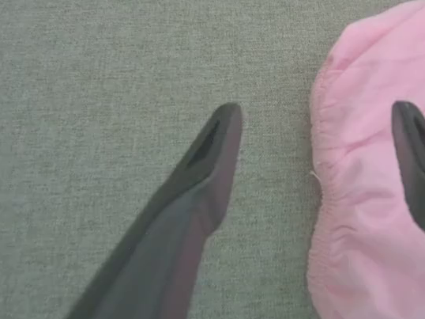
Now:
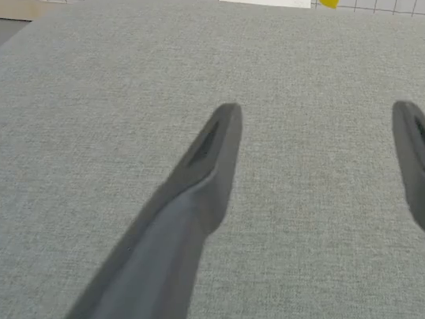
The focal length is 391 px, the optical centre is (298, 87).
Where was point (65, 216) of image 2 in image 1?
[8, 76]
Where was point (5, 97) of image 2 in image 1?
out of view
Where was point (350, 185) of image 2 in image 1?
[317, 18]
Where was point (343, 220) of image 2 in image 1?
[312, 53]
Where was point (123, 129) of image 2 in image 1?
out of view
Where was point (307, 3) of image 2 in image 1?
out of view
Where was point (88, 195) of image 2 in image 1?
[29, 51]
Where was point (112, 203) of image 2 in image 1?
[58, 57]
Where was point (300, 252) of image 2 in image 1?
[270, 87]
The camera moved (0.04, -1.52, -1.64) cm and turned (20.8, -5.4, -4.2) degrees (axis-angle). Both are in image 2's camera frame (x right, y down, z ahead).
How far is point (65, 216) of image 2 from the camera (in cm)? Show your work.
Match in image 1: (8, 76)
Lens distortion: too large to triangulate
Depth ≈ 20.9 cm
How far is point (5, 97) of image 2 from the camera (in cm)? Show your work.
Match in image 1: out of view, so can't triangulate
Depth ≈ 28.8 cm
